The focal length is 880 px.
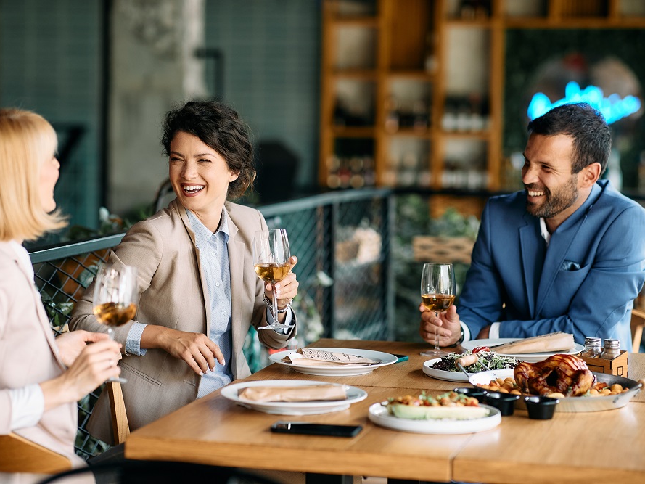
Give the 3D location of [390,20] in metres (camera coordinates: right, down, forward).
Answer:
(0.62, -2.02, 8.02)

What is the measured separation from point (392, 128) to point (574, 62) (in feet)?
5.53

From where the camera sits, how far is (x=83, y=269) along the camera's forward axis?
9.94ft

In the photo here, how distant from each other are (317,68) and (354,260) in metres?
3.44

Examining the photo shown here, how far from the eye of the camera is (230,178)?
235 cm

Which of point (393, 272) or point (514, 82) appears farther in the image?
point (514, 82)

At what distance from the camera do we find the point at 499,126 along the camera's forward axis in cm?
779

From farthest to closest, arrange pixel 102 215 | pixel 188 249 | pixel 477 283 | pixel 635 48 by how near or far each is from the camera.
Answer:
1. pixel 635 48
2. pixel 102 215
3. pixel 477 283
4. pixel 188 249

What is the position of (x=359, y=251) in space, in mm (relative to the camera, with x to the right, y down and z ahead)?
(217, 55, 5163)

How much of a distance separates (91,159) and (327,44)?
2.35 m

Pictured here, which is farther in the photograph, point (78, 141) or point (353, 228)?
point (78, 141)

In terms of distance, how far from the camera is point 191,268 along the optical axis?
2.21 m

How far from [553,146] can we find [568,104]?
0.17 metres

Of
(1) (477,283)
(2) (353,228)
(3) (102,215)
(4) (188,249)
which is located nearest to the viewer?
(4) (188,249)

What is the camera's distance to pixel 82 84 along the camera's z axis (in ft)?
25.6

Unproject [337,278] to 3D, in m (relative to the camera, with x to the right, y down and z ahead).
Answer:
(0.09, 0.22, 5.27)

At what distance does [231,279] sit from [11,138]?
91 cm

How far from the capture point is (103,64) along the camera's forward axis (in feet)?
21.5

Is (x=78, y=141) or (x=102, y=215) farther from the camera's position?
(x=78, y=141)

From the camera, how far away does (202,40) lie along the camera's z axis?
317 inches

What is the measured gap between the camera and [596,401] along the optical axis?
1639 millimetres

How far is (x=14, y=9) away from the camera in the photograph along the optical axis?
8.12 meters

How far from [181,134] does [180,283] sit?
38 cm
